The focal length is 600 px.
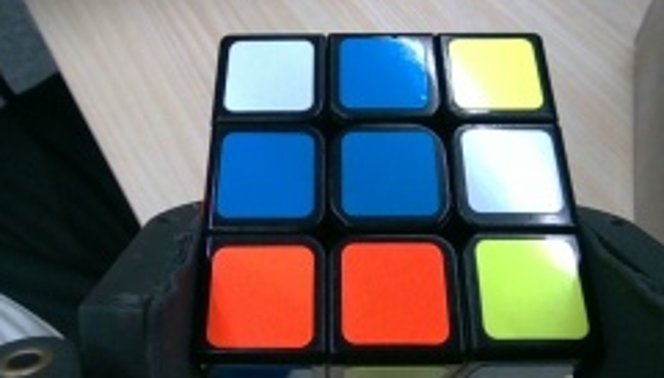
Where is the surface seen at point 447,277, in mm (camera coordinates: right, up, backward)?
(16, -12, -83)

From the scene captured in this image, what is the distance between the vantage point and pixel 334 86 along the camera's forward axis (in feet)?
0.322

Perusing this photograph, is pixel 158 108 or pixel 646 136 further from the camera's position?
pixel 158 108

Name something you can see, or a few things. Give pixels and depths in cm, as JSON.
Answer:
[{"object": "scrambled puzzle cube", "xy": [395, 211], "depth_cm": 8.8}]

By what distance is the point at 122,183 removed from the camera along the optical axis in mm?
250

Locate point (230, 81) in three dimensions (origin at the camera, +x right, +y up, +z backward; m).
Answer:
(-0.017, 0.018, -0.099)

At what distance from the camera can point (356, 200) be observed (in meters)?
0.089

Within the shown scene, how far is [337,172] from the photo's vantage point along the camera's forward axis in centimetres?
9.1

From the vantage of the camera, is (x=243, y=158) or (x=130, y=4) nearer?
(x=243, y=158)

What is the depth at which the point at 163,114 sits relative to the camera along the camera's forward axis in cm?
26.5

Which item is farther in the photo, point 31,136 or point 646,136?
point 31,136

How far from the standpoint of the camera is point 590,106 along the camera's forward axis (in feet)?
0.852

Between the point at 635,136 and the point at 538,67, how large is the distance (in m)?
0.178

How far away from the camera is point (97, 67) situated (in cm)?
27.8

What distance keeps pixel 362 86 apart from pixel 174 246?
1.56 inches

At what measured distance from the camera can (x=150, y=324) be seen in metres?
0.066

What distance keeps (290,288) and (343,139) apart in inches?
0.99

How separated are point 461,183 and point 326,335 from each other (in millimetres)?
31
